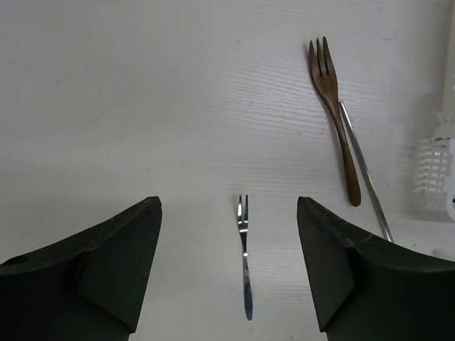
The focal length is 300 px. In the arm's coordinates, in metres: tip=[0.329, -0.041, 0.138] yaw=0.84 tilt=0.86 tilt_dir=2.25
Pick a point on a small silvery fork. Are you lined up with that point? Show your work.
Small silvery fork: pixel (242, 218)
Going straight down, the gripper lands at: (205, 181)
Gap right in the image ~ 0.034 m
Gap up in the image ~ -0.035 m
Image right, in the arm's axes = (cos(yaw), sin(yaw)) = (cos(0.84), sin(0.84)) = (0.667, 0.745)
Image up, in the arm's axes = (-sin(yaw), cos(yaw)) = (-0.745, 0.667)
Move = gap right * image right + gap up * image up = 0.034 * (0.667, 0.745) + (-0.035) * (-0.745, 0.667) = (0.049, 0.002) m
New position = tip + move = (0.329, -0.041) + (0.049, 0.002) = (0.378, -0.039) m
Length of the move = sqrt(0.049**2 + 0.002**2) = 0.049 m
Lined up (within 0.02 m)? 0.049 >= 0.02, so no
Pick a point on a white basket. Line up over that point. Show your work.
White basket: pixel (452, 185)
Going straight down, the gripper lands at: (205, 181)
Gap right in the image ~ 0.225 m
Gap up in the image ~ -0.005 m
Image right, in the arm's axes = (cos(yaw), sin(yaw)) = (cos(0.84), sin(0.84)) = (0.667, 0.745)
Image up, in the arm's axes = (-sin(yaw), cos(yaw)) = (-0.745, 0.667)
Move = gap right * image right + gap up * image up = 0.225 * (0.667, 0.745) + (-0.005) * (-0.745, 0.667) = (0.154, 0.164) m
New position = tip + move = (0.329, -0.041) + (0.154, 0.164) = (0.483, 0.123) m
Length of the move = sqrt(0.154**2 + 0.164**2) = 0.225 m
Already lined up (within 0.02 m)? 0.225 >= 0.02, so no
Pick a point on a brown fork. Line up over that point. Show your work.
Brown fork: pixel (323, 74)
Going straight down, the gripper lands at: (205, 181)
Gap right in the image ~ 0.112 m
Gap up in the image ~ 0.100 m
Image right, in the arm's axes = (cos(yaw), sin(yaw)) = (cos(0.84), sin(0.84)) = (0.667, 0.745)
Image up, in the arm's axes = (-sin(yaw), cos(yaw)) = (-0.745, 0.667)
Move = gap right * image right + gap up * image up = 0.112 * (0.667, 0.745) + 0.100 * (-0.745, 0.667) = (0.000, 0.150) m
New position = tip + move = (0.329, -0.041) + (0.000, 0.150) = (0.329, 0.109) m
Length of the move = sqrt(0.000**2 + 0.150**2) = 0.150 m
Already lined up (within 0.02 m)? 0.150 >= 0.02, so no
